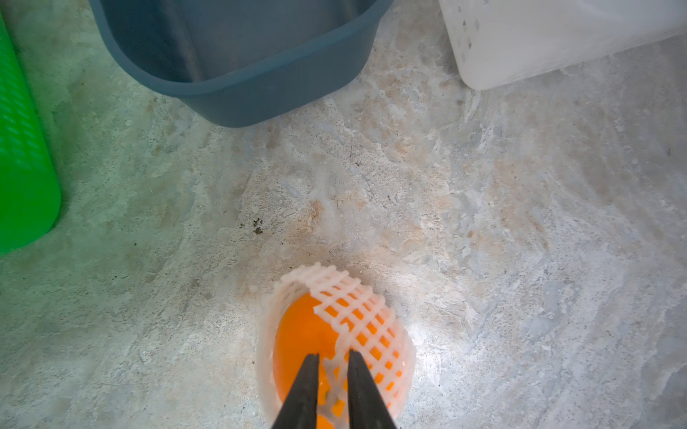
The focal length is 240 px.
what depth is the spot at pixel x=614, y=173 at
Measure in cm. 17.3 cm
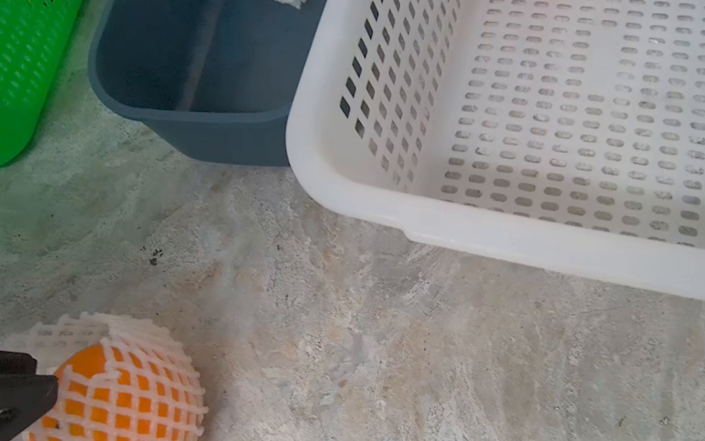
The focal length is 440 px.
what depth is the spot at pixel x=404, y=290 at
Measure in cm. 27.0 cm
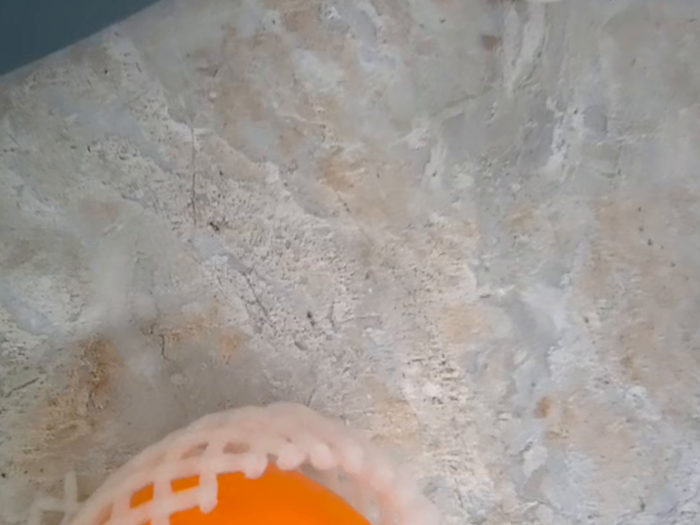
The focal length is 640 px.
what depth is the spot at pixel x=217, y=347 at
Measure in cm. 15.2 cm
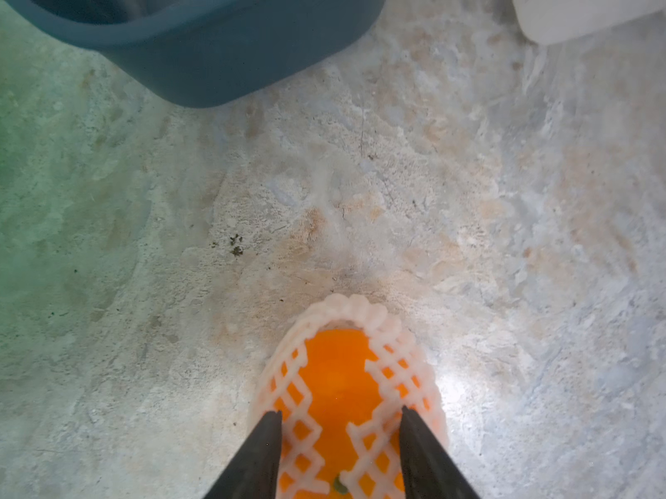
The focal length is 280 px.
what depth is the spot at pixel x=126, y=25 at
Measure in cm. 9.4 cm
